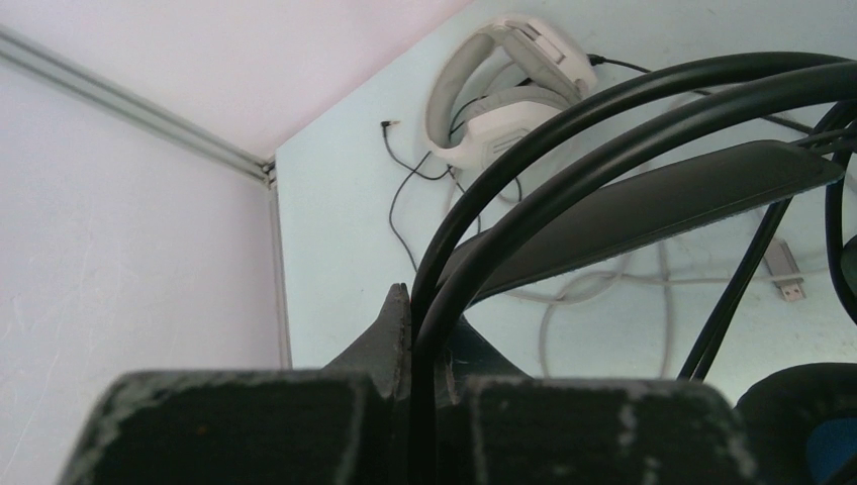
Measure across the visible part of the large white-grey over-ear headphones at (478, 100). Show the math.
Physical size ≈ 19.0 cm
Endpoints: (427, 138), (567, 37)
Apparent size = √((567 − 427)² + (138 − 37)²) = 173 px
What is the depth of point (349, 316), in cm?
57.5
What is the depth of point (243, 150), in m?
0.775
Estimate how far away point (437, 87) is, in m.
0.546
